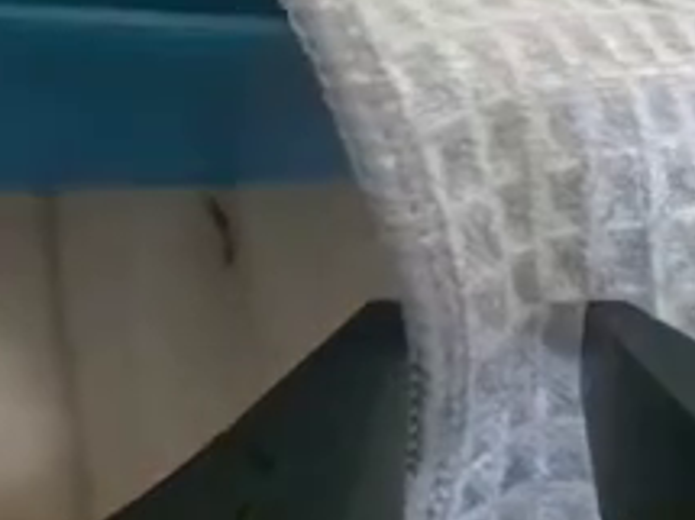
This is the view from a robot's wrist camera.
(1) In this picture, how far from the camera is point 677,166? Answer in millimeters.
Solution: 106 mm
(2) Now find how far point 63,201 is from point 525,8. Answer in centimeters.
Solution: 7.6 cm
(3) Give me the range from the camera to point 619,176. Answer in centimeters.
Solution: 10.4 cm
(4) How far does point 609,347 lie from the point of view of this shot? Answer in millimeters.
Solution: 95 mm
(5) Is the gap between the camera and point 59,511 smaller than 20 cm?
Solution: yep
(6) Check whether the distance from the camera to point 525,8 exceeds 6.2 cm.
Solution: yep
